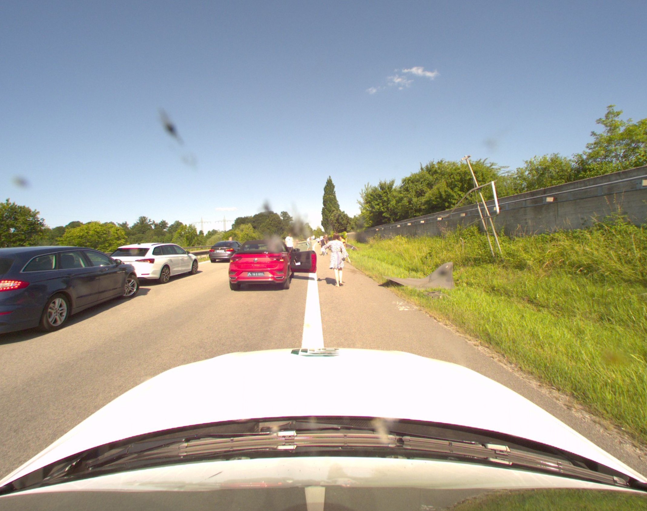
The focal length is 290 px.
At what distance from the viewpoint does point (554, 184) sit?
10.5 meters

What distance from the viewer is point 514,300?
7.22m

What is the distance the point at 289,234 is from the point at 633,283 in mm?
17800

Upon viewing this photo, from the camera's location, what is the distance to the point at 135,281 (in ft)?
26.0

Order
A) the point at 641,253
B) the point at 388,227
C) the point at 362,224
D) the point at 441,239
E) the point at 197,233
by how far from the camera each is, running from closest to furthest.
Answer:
the point at 641,253 → the point at 441,239 → the point at 388,227 → the point at 362,224 → the point at 197,233

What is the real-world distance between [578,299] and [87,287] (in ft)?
32.3

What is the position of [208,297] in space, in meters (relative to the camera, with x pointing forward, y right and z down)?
(7.76, -3.03, 1.07)

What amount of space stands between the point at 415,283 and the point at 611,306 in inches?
181

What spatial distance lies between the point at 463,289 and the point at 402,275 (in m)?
3.55

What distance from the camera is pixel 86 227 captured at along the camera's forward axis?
39974 mm

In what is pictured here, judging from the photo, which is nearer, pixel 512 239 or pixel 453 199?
pixel 512 239

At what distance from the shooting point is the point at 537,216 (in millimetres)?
9857

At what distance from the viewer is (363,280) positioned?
35.3 feet

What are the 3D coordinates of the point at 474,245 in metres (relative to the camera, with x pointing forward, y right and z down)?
(11.45, 5.71, -0.39)

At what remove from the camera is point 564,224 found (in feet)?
29.1

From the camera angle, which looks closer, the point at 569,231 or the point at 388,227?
the point at 569,231

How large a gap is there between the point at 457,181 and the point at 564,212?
9282 mm

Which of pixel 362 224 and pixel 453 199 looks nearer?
pixel 453 199

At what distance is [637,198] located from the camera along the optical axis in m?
6.93

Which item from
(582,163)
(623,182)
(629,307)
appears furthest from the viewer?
(582,163)

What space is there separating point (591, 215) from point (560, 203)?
108 centimetres

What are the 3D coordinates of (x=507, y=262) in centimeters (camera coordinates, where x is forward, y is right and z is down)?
(922, 559, 20)

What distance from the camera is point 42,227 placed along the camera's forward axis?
32.1 metres
